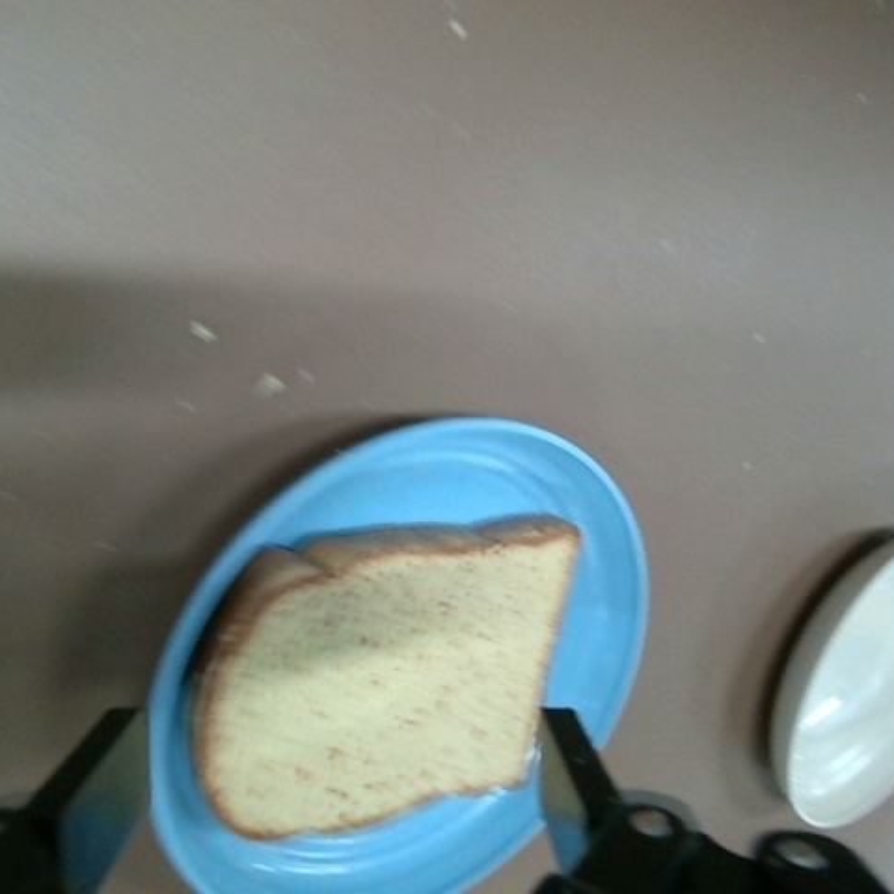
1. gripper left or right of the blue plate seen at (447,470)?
left
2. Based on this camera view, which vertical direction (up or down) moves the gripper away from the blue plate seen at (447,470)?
down
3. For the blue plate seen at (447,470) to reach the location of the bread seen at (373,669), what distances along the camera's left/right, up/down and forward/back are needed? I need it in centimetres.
left: 2.6cm / down: 6.6cm / back: 1.1cm
